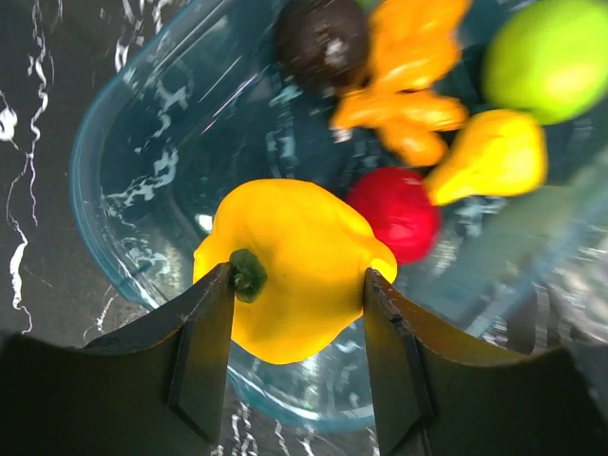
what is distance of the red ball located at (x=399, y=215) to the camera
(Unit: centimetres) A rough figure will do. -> 23 cm
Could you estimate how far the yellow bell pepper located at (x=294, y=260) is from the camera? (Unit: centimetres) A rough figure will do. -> 14 cm
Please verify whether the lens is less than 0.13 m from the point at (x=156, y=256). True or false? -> False
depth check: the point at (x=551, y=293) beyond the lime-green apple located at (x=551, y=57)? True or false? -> True
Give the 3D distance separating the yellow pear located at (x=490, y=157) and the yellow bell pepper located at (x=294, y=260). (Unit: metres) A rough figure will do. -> 0.18 m
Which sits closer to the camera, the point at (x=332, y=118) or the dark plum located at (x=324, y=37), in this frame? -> The dark plum located at (x=324, y=37)
